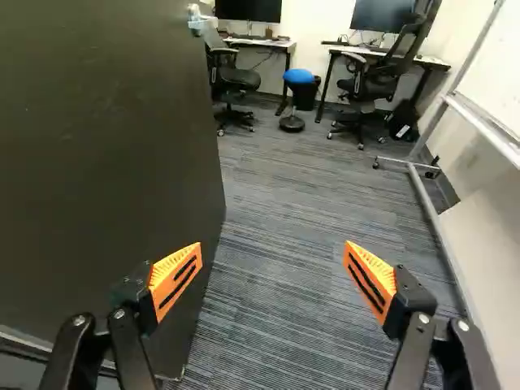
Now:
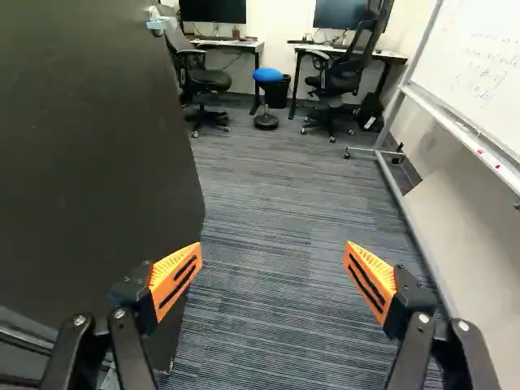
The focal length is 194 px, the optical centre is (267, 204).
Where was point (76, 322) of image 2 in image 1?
on the gripper
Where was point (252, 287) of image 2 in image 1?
[269, 298]
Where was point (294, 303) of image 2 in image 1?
[311, 321]
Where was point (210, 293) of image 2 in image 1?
[227, 300]
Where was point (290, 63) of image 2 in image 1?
[322, 65]
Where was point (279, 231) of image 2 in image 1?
[300, 241]
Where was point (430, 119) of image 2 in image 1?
[473, 133]
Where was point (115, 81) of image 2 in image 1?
[154, 85]
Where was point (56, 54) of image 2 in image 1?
[96, 56]
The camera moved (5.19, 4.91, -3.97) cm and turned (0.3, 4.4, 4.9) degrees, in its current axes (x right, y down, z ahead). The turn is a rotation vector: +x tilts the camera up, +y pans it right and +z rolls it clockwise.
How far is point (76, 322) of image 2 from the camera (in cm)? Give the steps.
Same point in image 1: it moves with the camera, so can't triangulate
Depth ≈ 9.9 cm
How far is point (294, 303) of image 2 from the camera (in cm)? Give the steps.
Same point in image 1: (311, 321)
Lens distortion: small
With the camera's turn undone = (311, 321) rotated by (-0.3, -4.4, -4.9) degrees = (305, 317)
Shift in y = 317 - 303 = 14 px
Pixels from centre = 317 - 204 = 113 px
Depth = (focal length × move down - pixels from centre × move ahead) / shift = (194 × 4.91 - 113 × (-3.97)) / 14 = (952.54 - (-448.61)) / 14 = 1401.15 / 14 = 100.1 cm
